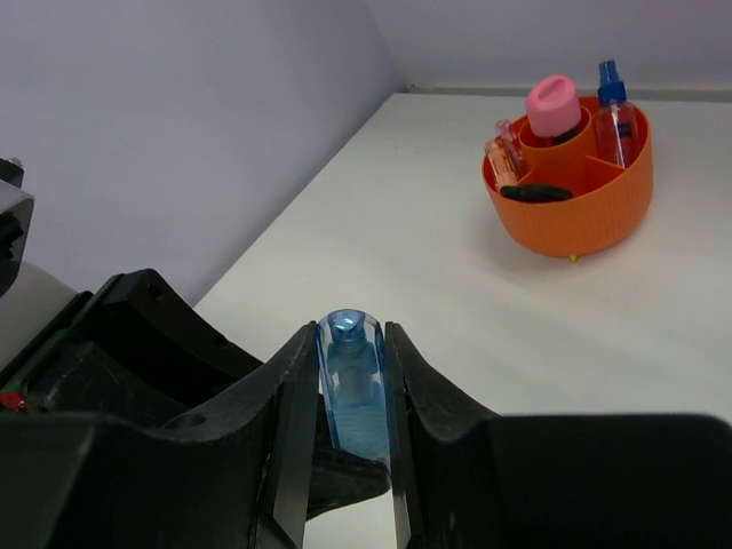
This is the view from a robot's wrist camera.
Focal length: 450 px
Say the depth of the point at (520, 395).
=> 39.5 centimeters
Say the depth of the point at (172, 275).
=> 73.5 centimeters
Say the depth of the point at (550, 215).
=> 39.7 centimeters
Say the depth of the point at (319, 82).
=> 78.3 centimeters
